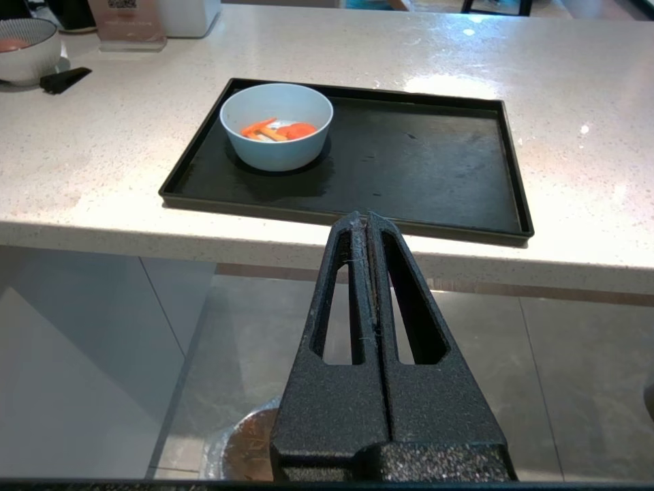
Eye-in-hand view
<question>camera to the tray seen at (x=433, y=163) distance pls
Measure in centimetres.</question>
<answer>49.9 centimetres</answer>
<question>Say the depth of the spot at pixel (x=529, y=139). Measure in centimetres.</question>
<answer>54.6 centimetres</answer>
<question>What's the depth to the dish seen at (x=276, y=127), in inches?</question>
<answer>20.5 inches</answer>
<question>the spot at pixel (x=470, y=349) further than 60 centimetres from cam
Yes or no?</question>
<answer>Yes</answer>
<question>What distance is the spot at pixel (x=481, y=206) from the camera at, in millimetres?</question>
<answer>450 millimetres</answer>
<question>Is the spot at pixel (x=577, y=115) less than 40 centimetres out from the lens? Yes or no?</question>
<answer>No</answer>
